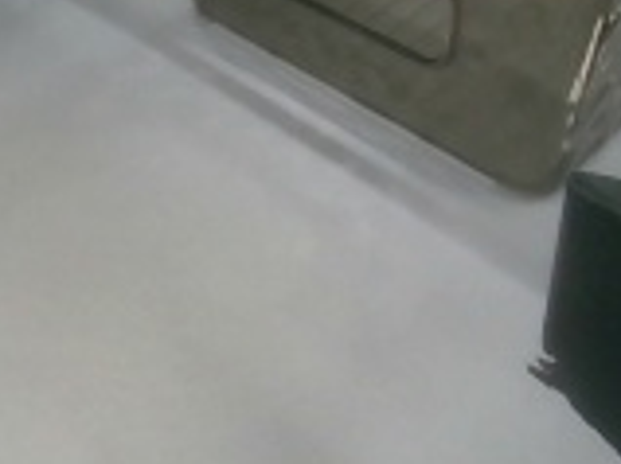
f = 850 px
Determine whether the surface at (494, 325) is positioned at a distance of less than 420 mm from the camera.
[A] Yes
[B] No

[A] Yes

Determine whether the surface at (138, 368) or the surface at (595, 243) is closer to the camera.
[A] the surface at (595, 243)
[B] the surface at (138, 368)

[A] the surface at (595, 243)

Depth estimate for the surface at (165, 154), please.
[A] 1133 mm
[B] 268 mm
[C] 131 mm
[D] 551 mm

[B] 268 mm

